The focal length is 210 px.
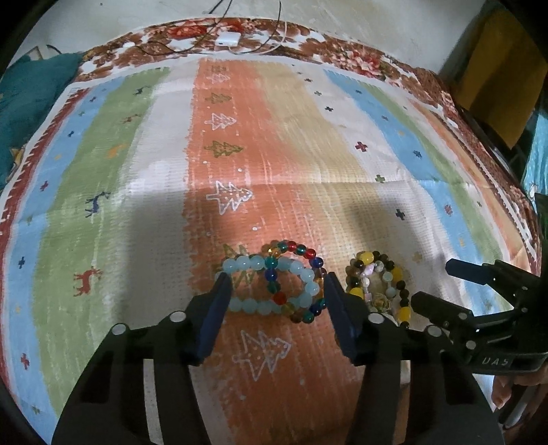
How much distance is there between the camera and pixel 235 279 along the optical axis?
154 mm

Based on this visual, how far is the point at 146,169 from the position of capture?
18.5 centimetres

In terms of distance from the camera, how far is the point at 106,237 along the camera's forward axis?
0.14 metres

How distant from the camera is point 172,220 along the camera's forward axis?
0.17m

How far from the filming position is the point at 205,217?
0.17 metres

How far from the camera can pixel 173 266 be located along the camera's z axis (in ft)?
0.48

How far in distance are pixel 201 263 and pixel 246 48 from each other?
1.978 feet

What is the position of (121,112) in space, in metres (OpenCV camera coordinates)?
(-0.251, -0.183, 0.230)

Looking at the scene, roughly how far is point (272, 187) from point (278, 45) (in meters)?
0.58

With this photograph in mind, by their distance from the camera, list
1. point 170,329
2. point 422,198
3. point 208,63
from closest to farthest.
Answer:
point 170,329
point 422,198
point 208,63

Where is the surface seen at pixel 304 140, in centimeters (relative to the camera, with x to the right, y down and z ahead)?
(3.5, -11.2, 25.8)

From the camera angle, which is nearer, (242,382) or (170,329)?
(170,329)

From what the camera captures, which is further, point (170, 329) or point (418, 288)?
point (418, 288)

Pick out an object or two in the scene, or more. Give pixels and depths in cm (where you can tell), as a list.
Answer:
- striped cloth [113,178]: 17.2 cm
- pale blue bead bracelet [301,270]
- multicoloured bead bracelet [301,249]

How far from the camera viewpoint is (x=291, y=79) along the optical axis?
1.190 ft

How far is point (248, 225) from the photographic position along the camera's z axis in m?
0.18

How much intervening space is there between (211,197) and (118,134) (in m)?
0.19

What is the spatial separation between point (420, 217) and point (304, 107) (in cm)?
24.7
